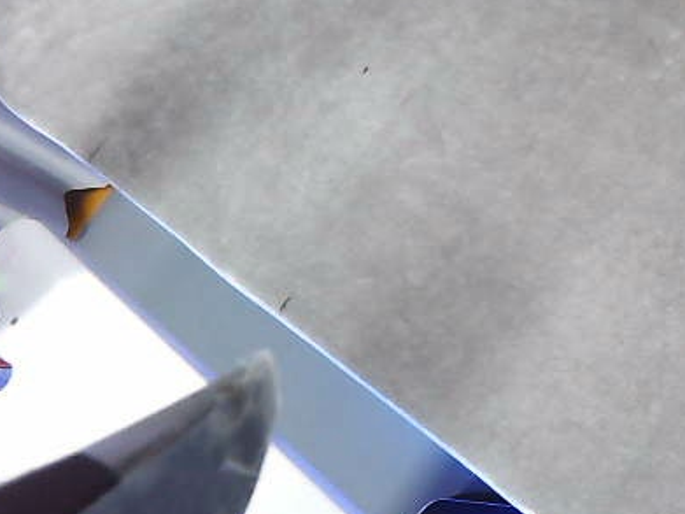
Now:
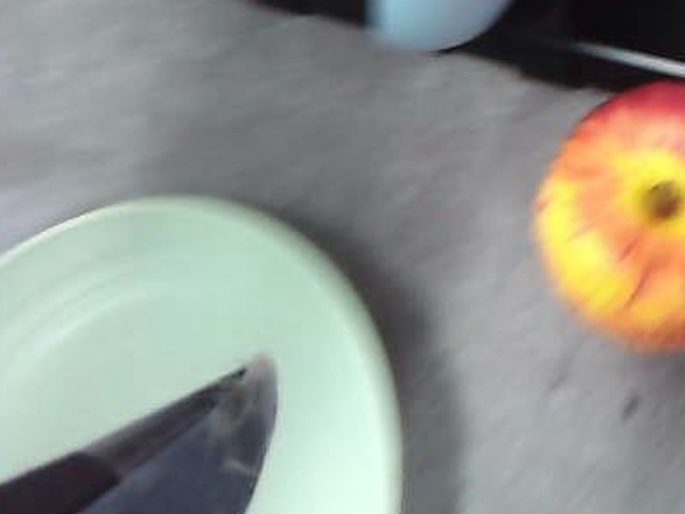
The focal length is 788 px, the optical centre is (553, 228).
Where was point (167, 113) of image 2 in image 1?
out of view
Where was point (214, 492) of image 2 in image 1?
on the gripper
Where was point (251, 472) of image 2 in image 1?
on the gripper
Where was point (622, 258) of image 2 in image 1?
out of view
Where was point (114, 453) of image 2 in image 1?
on the gripper
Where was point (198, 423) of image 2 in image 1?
on the gripper
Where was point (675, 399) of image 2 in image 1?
out of view
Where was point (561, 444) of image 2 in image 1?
out of view
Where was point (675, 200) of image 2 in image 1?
out of view
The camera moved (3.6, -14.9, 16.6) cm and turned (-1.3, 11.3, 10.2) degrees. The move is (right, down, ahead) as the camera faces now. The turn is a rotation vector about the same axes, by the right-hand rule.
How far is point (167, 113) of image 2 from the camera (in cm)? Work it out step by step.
In image 1: out of view, so can't triangulate
Estimated depth ≈ 32.3 cm
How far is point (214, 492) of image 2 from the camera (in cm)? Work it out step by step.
In image 1: it moves with the camera, so can't triangulate
Estimated depth ≈ 11.0 cm
